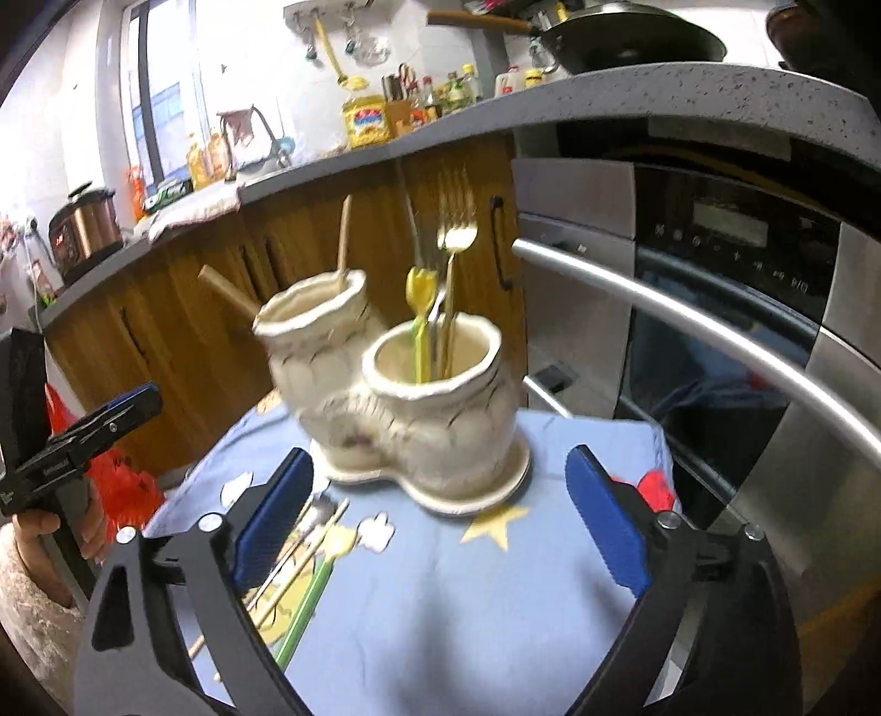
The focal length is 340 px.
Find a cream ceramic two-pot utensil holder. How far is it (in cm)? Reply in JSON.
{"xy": [451, 443], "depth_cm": 17.7}
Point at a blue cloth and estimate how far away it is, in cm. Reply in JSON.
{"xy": [439, 625], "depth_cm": 16.0}
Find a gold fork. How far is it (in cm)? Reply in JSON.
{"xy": [457, 234], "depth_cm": 21.8}
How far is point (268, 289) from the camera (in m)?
0.767
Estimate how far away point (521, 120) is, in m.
0.287
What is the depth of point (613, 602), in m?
0.145
